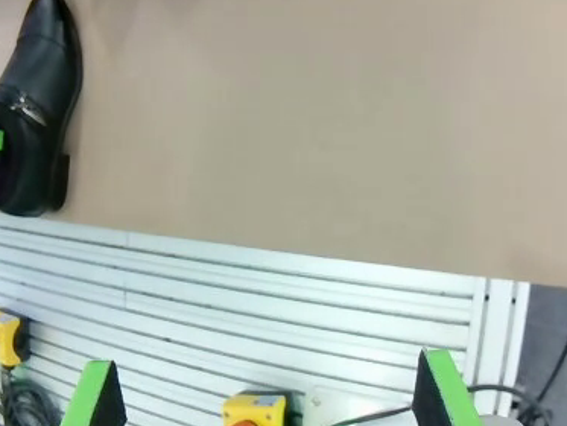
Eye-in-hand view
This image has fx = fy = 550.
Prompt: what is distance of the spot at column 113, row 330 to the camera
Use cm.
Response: Its depth is about 79.1 centimeters.

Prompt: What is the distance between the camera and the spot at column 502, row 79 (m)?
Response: About 0.427 meters.

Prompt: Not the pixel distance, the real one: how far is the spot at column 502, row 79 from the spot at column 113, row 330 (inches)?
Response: Estimated: 25.0 inches.

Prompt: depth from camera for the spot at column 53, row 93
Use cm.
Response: I'd estimate 57.8 centimeters.

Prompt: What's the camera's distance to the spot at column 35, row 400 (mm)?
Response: Estimated at 856 millimeters.

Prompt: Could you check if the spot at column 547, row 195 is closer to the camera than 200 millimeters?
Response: No

